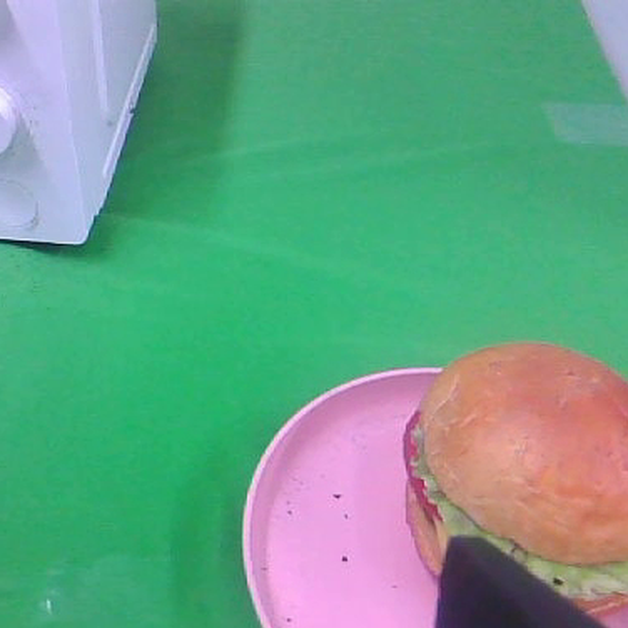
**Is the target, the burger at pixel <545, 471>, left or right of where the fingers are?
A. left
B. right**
B

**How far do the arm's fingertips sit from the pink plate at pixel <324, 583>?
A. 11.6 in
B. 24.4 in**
A

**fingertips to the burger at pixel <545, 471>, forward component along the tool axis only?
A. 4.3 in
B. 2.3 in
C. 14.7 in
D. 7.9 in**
D

